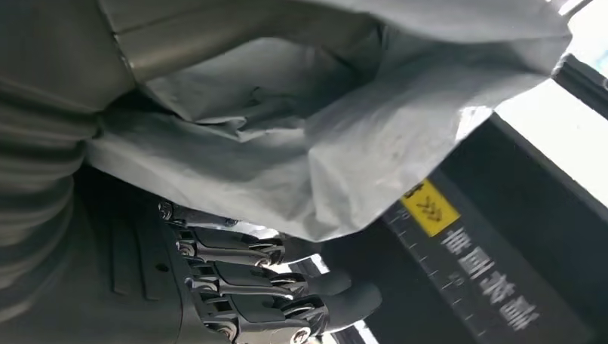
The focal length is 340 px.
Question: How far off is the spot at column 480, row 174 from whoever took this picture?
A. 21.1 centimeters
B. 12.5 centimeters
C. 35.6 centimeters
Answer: A.

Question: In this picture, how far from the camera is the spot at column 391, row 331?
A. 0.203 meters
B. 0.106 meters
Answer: A.

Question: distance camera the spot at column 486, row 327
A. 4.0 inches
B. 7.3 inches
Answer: B.

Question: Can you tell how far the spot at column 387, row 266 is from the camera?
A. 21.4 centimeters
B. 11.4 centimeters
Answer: A.

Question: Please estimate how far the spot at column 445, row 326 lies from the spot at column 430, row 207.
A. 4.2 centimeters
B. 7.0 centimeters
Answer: B.

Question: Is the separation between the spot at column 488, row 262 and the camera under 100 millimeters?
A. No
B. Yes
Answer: A.

